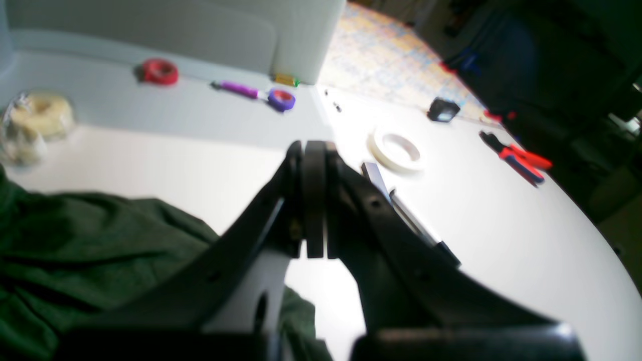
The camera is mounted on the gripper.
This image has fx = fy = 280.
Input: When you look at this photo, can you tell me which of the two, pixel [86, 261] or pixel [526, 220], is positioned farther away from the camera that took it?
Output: pixel [526, 220]
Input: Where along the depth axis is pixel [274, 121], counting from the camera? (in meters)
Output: 0.471m
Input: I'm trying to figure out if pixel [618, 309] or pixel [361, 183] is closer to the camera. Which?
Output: pixel [361, 183]
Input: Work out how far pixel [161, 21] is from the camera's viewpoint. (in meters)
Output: 0.447m
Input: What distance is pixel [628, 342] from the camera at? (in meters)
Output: 0.415m
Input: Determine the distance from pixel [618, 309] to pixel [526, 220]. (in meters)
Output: 0.193m
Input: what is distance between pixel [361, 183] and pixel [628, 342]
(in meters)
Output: 0.619m
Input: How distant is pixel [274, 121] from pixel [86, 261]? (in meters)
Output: 0.316m
